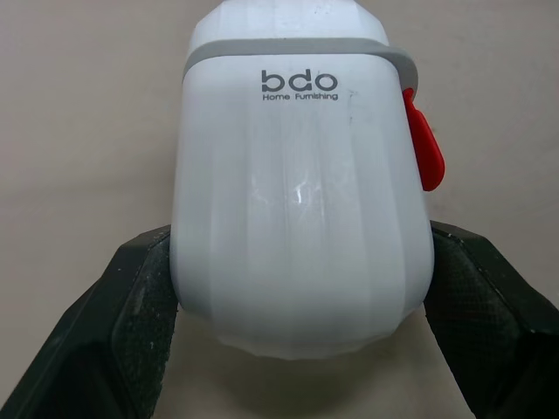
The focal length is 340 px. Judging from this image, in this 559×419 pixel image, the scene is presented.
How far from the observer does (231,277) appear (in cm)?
6.9

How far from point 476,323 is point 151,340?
64 mm

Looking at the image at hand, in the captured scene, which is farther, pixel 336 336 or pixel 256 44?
pixel 256 44

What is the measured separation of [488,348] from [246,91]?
77 millimetres

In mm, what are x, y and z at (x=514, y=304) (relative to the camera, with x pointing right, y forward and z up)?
(41, 59, -17)

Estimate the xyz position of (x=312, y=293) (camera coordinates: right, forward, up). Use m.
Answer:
(0.006, 0.067, -0.016)

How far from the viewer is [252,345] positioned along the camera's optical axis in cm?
7.0

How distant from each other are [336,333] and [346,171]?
1.35 inches

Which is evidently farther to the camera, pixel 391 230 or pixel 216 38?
pixel 216 38

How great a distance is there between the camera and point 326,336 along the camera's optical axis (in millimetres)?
69

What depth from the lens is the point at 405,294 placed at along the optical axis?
70 millimetres

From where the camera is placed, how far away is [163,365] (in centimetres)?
7.5

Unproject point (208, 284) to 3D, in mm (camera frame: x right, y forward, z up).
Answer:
(-15, 69, -15)

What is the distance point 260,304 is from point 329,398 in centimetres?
3.2

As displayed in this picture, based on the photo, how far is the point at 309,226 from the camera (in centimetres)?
7.1

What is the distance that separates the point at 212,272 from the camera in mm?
69

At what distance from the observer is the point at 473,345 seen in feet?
0.221

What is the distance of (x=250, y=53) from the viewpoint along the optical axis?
3.70 inches

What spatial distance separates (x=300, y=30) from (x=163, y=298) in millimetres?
81
